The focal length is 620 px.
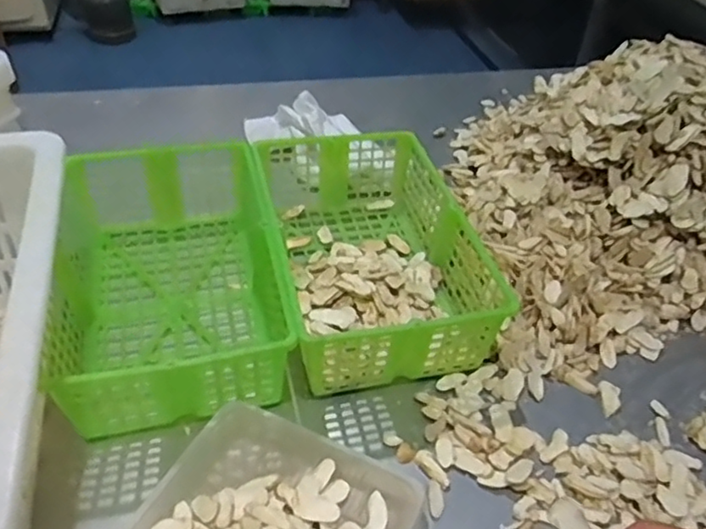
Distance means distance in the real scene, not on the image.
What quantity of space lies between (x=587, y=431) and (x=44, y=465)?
513 millimetres

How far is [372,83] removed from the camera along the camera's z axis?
3.837 feet

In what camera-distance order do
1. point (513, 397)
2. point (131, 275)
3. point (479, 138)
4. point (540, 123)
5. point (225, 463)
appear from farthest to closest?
point (479, 138)
point (540, 123)
point (131, 275)
point (513, 397)
point (225, 463)

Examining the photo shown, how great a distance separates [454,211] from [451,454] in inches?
10.74

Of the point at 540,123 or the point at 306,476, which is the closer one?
the point at 306,476

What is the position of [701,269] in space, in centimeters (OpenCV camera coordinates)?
(42.4, 0.6, 74.5)

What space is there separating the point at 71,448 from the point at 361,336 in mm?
282

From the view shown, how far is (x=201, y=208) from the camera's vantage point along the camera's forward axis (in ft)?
2.703

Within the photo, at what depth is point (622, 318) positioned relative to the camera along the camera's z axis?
28.62 inches

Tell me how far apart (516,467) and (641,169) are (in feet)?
1.435

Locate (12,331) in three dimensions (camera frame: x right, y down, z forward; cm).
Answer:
(-22.9, 4.5, 43.0)

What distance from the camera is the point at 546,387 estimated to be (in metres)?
0.655

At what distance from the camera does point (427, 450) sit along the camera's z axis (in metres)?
0.588

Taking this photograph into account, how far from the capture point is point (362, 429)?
606 mm

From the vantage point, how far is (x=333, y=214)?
0.857 metres

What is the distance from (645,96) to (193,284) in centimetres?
61.3

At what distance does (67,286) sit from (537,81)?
76.2cm

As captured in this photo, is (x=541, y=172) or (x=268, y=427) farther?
(x=541, y=172)

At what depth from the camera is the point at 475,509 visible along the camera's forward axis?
549 mm

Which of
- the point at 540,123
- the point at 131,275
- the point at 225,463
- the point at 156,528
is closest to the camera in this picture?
the point at 156,528

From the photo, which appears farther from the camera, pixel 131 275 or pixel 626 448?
pixel 131 275

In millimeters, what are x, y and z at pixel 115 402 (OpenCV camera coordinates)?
(-204, 119, 547)

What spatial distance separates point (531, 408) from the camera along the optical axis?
0.639 m
